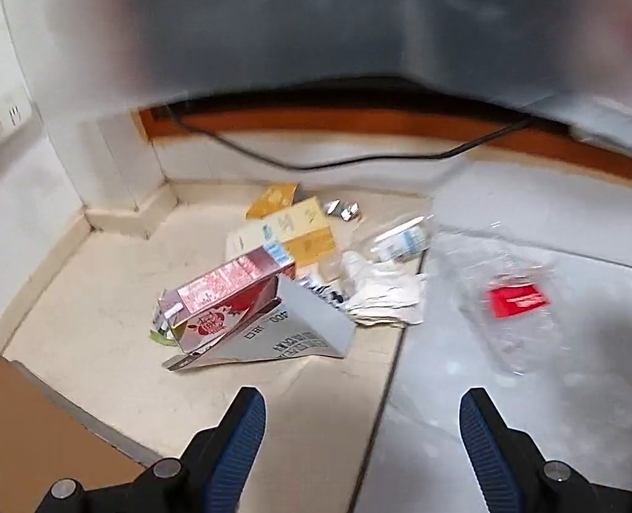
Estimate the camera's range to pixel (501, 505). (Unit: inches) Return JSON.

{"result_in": 2.4}

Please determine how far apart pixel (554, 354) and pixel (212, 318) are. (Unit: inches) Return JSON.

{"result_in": 12.5}

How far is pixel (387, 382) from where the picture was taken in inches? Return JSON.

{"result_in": 12.3}

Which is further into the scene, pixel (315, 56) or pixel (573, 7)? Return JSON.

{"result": "pixel (315, 56)"}

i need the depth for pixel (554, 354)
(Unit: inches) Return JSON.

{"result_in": 11.6}

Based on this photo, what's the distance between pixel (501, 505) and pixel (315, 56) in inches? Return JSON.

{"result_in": 12.9}

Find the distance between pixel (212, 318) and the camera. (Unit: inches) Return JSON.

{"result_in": 12.7}

